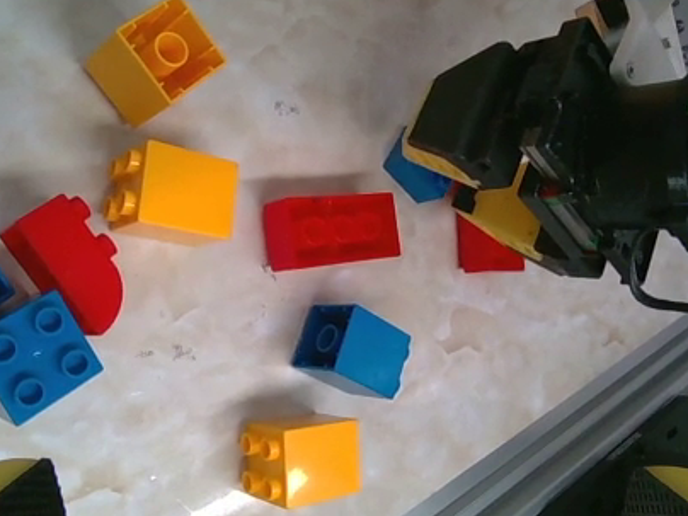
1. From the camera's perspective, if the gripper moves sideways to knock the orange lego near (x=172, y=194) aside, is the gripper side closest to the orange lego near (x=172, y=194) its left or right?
left
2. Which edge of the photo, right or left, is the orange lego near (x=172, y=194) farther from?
right
